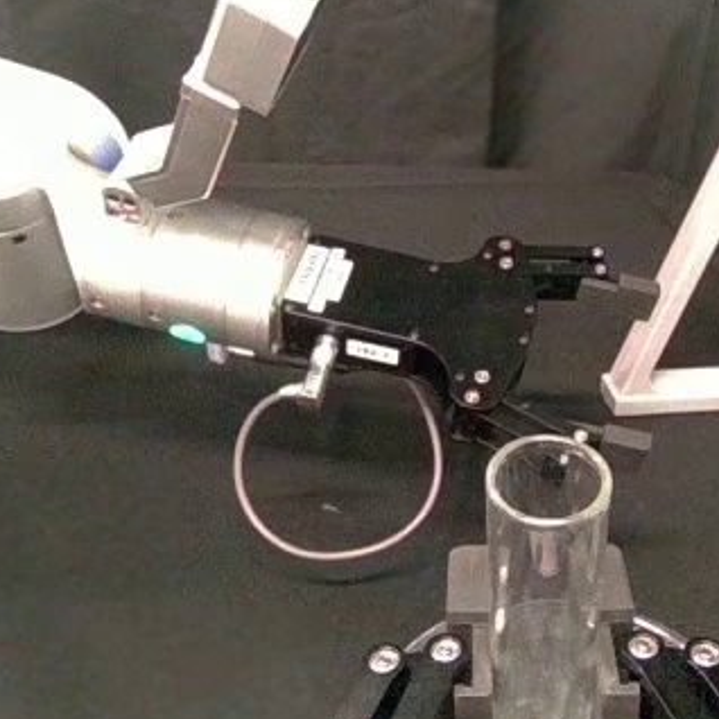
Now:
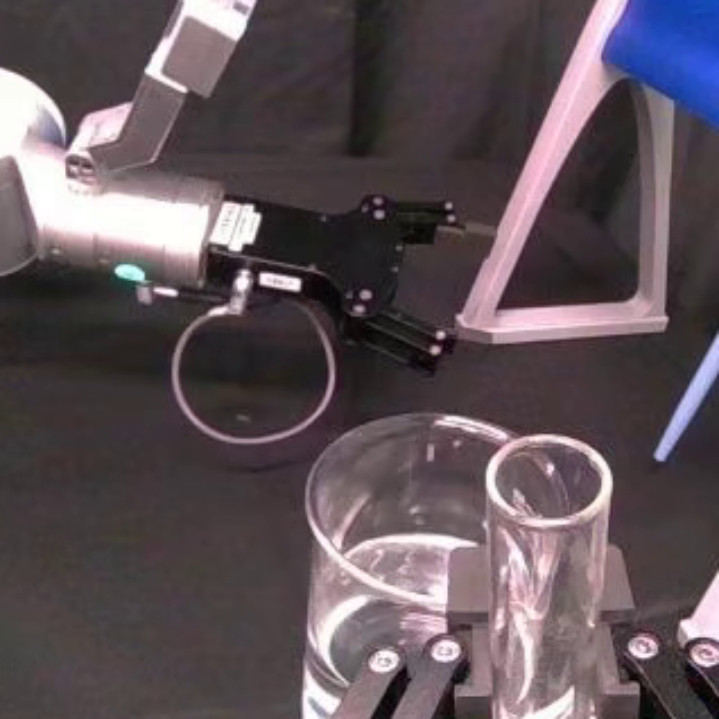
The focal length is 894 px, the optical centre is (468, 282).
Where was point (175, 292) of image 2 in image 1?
[251, 353]
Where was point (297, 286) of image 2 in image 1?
[394, 358]
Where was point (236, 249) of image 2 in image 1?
[317, 309]
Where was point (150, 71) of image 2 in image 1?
[190, 80]
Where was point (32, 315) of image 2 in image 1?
[107, 359]
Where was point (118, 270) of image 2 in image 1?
[174, 330]
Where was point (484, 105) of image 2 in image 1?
[644, 110]
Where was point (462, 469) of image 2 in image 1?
hidden
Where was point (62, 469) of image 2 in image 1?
[105, 568]
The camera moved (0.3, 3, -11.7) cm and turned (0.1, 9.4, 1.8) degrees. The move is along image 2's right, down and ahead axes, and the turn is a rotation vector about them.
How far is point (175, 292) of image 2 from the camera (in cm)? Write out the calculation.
Same point in image 1: (251, 353)
Lens distortion: small
Without the rotation = (251, 353) rotated by (-0.1, -9.4, -1.8) degrees = (90, 368)
Disparity in x = 90 − 175 = -85 px
Pixels from centre = 90 − 468 = -378 px
Depth = (focal length × move right − pixels from centre × move ahead) / disparity = (894 × 0.3 − (-378) × (-11.7)) / (-85) = (268.2 − 4422.6) / (-85) = -4154.4 / (-85) = 48.9 cm
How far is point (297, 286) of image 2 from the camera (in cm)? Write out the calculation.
Same point in image 1: (394, 358)
Lens distortion: small
Without the rotation = (394, 358) rotated by (-0.1, -9.4, -1.8) degrees = (245, 366)
Disparity in y = 366 − 286 = 80 px
Pixels from centre = 366 − 282 = 84 px
Depth = (focal length × move down − pixels from centre × move ahead) / disparity = (894 × 3 − 84 × (-11.7)) / 80 = (2682 − (-982.8)) / 80 = 3664.8 / 80 = 45.8 cm
